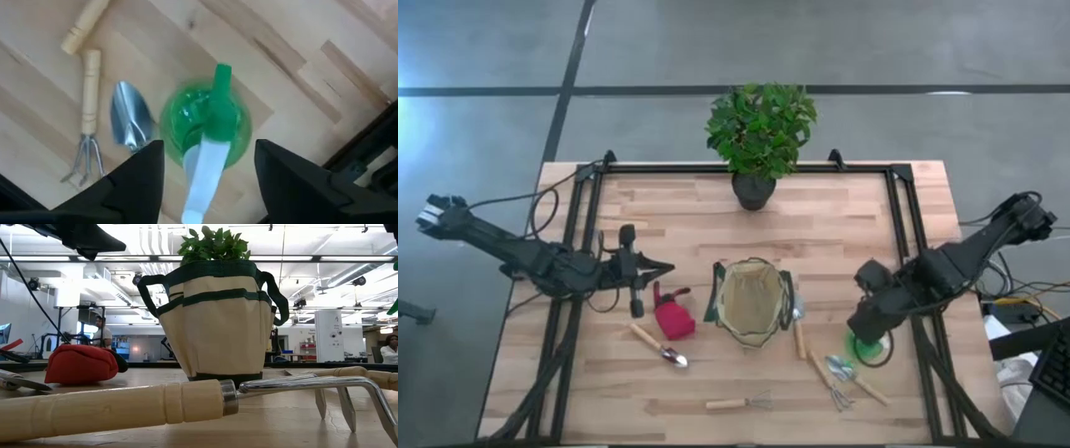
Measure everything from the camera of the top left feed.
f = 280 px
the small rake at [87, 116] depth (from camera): 29.4 centimeters.
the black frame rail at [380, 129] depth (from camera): 27.2 centimeters.
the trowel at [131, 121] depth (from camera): 30.2 centimeters.
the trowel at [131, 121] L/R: Left.
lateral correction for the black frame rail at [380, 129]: Right.
